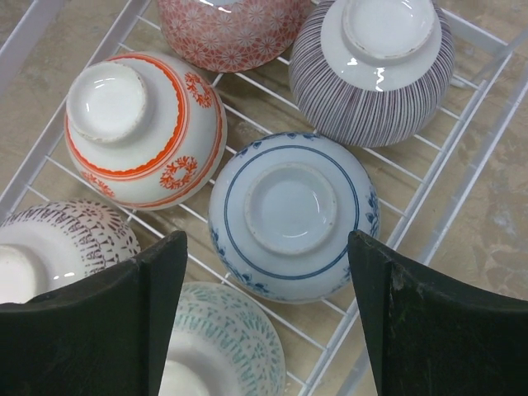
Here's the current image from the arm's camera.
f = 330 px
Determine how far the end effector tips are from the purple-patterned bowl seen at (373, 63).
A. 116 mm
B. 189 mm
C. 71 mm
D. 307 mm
A

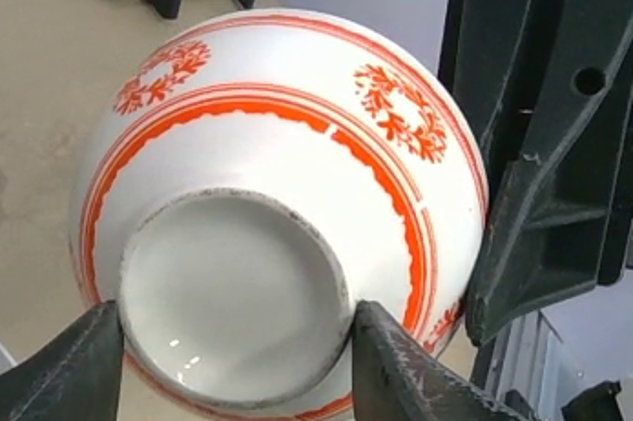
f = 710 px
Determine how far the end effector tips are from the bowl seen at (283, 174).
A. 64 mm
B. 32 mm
B

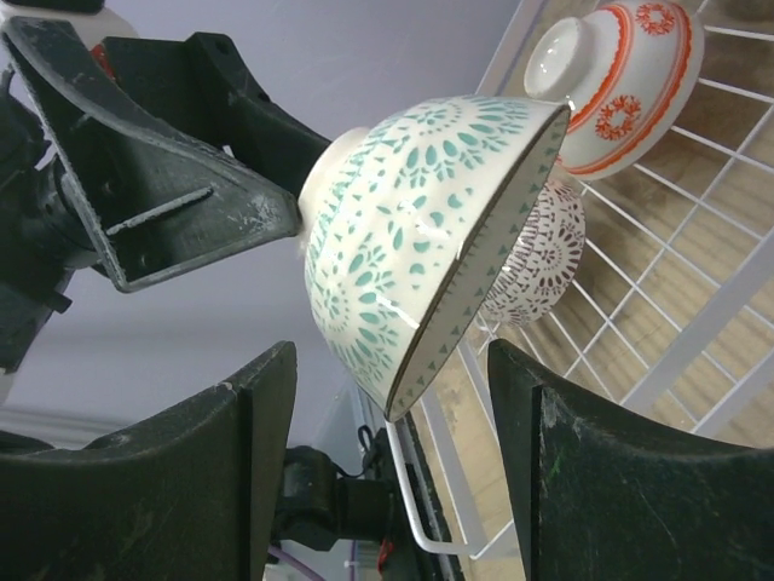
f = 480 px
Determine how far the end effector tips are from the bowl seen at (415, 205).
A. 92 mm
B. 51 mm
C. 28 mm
B

